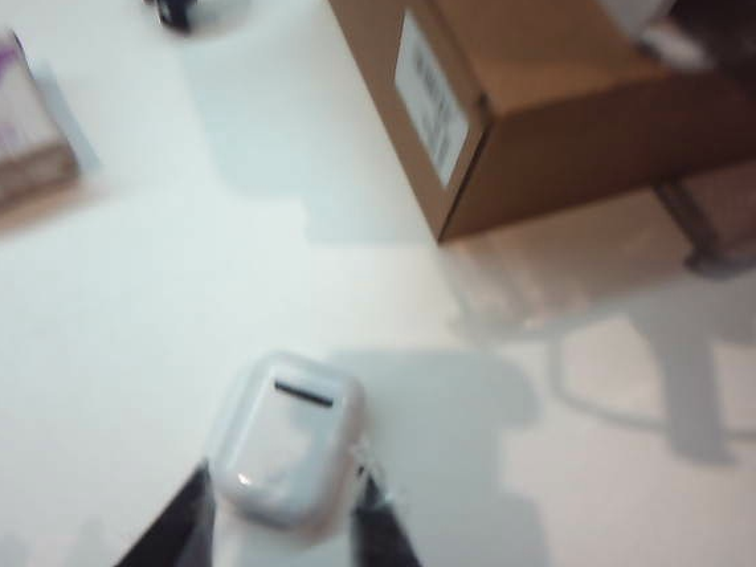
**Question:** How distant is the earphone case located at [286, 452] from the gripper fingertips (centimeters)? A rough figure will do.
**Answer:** Roughly 12 centimeters.

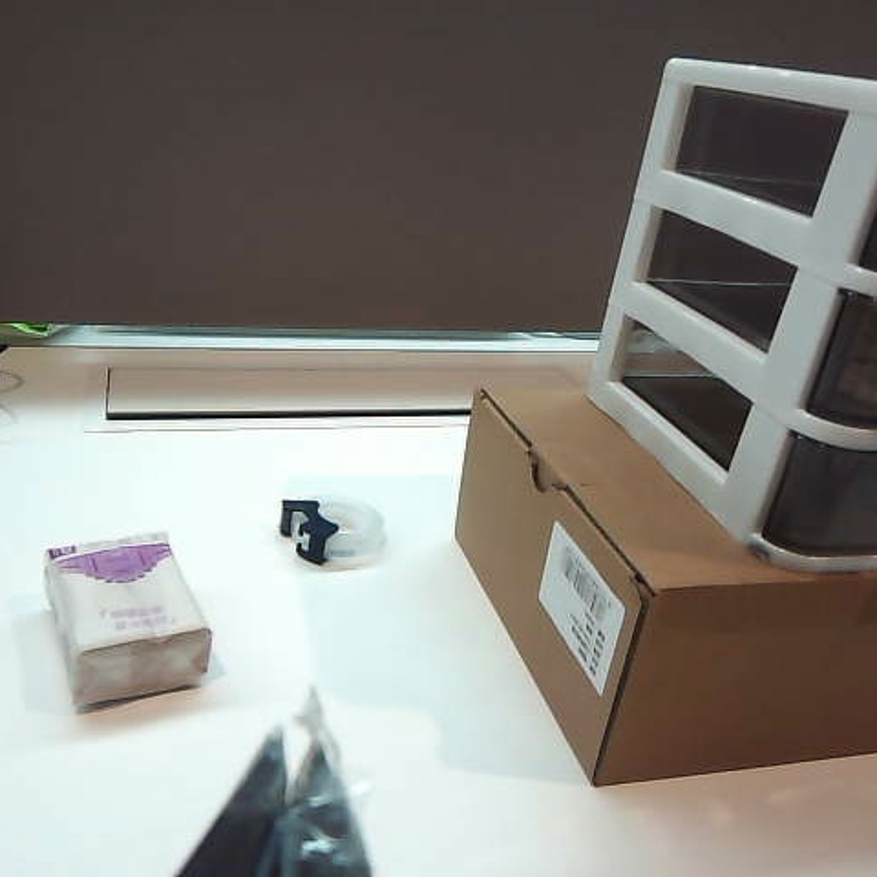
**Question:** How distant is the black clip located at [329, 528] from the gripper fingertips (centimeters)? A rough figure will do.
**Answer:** Roughly 34 centimeters.

